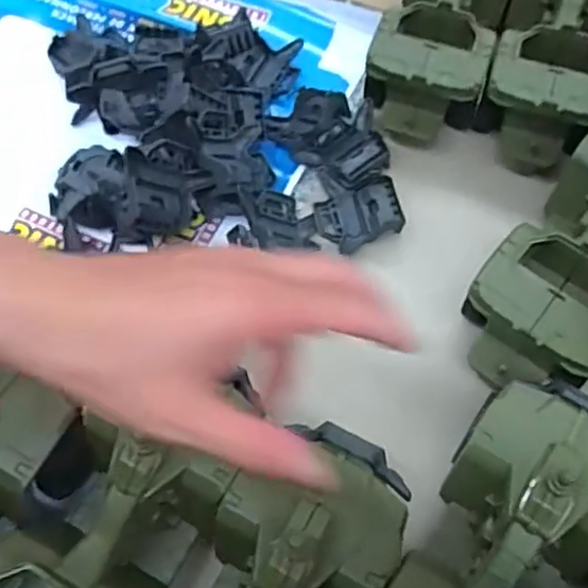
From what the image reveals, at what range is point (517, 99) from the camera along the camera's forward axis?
0.425 meters

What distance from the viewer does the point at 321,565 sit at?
0.285 meters

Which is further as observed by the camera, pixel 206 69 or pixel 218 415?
pixel 206 69

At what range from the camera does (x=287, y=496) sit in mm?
298

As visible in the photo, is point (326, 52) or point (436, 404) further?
point (326, 52)

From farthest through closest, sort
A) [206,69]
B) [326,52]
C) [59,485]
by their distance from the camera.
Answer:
[326,52]
[206,69]
[59,485]

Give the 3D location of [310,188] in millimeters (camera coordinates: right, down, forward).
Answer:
(12, -75, 475)

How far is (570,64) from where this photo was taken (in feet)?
1.415

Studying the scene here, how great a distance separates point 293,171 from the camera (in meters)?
0.480

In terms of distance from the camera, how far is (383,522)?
30.5 cm

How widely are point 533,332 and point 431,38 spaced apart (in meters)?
0.227

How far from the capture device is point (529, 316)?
346mm

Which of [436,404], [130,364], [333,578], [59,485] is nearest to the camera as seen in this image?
[130,364]

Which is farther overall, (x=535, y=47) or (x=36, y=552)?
(x=535, y=47)

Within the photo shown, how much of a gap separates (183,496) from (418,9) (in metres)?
0.348

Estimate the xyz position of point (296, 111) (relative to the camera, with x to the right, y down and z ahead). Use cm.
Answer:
(0.2, -13.5, 49.4)

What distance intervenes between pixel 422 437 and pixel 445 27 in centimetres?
27.2

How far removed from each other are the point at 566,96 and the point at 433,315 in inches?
6.35

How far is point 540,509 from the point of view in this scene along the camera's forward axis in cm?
29.3

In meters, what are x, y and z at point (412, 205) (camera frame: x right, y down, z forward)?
(0.081, -0.060, 0.456)

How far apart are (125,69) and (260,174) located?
124 mm

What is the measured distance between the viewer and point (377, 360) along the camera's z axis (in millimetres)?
405

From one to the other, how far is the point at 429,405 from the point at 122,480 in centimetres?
18.7
